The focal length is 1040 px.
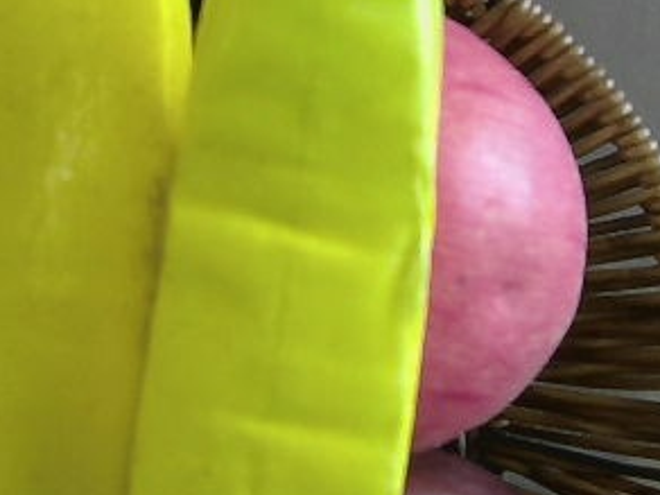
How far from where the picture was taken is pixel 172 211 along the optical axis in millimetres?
128

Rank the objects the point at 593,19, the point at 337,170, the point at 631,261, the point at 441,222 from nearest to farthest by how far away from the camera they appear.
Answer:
the point at 337,170 < the point at 441,222 < the point at 631,261 < the point at 593,19

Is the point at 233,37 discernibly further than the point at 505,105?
No

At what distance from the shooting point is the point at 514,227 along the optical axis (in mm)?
166

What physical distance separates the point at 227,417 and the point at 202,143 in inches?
1.29

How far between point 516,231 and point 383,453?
55mm

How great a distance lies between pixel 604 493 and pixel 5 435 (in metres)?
0.145

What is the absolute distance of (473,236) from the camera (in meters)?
0.162

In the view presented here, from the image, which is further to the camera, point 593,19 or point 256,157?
point 593,19

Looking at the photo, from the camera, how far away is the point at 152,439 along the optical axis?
126 millimetres

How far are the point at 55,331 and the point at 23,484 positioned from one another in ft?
0.065

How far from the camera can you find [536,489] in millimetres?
241

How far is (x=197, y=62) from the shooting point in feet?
0.427

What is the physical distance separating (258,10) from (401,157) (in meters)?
0.025

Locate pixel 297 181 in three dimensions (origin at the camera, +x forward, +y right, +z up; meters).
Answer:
(0.122, -0.004, 0.008)

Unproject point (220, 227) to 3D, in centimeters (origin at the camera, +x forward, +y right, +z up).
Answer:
(12.4, -1.3, 0.2)

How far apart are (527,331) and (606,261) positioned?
0.058 m

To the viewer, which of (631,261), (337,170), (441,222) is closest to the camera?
(337,170)

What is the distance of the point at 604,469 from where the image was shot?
0.232 meters

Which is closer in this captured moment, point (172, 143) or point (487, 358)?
point (172, 143)

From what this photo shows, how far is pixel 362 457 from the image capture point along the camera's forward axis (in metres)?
0.123

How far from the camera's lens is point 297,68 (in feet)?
0.401

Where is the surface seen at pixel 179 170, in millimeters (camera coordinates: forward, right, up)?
(128, -19, 10)
